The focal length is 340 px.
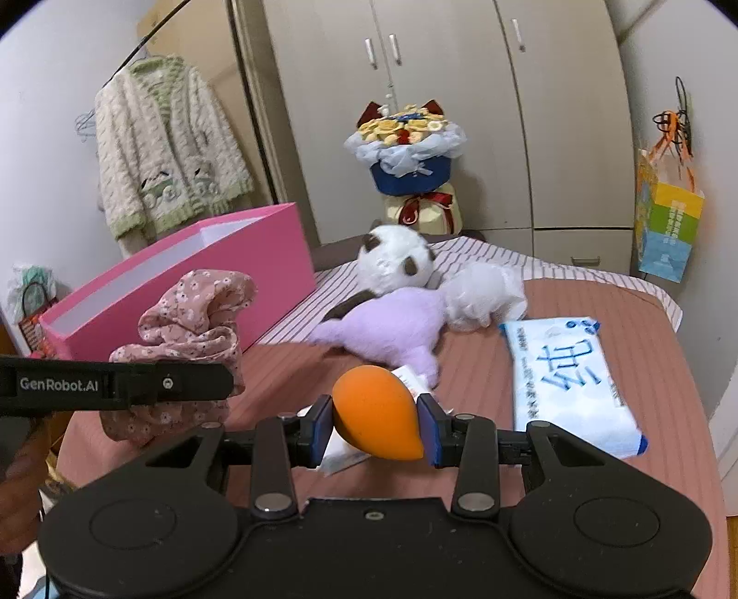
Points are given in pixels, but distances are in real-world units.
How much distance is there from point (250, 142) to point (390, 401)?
1329 mm

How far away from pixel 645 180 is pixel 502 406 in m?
0.692

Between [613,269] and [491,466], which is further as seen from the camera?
[613,269]

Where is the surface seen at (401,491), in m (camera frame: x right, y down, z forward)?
(0.015, 0.088, 0.169)

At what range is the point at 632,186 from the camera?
0.745 meters

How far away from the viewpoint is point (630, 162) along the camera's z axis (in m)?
0.710

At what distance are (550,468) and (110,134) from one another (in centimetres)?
124.0

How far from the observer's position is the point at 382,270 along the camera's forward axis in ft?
1.016

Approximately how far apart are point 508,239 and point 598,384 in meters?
0.903

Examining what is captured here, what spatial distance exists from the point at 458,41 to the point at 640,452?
102.3 cm

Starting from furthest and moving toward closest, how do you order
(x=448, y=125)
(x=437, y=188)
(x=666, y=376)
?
(x=437, y=188) > (x=448, y=125) > (x=666, y=376)

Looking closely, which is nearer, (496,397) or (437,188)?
(496,397)

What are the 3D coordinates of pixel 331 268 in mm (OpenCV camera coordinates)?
(-59, -82, 484)

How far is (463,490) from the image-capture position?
0.062 metres

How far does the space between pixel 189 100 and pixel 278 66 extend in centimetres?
35.7

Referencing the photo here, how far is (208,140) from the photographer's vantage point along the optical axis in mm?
1009

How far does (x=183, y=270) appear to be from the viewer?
0.823ft

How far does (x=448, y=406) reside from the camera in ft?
0.709

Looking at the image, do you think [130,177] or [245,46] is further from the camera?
[245,46]

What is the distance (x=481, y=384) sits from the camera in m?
0.227

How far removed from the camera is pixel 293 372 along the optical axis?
0.280 m

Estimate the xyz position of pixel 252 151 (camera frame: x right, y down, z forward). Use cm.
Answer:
(-46.6, -67.4, 114.6)

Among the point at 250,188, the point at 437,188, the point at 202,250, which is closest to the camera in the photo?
the point at 202,250
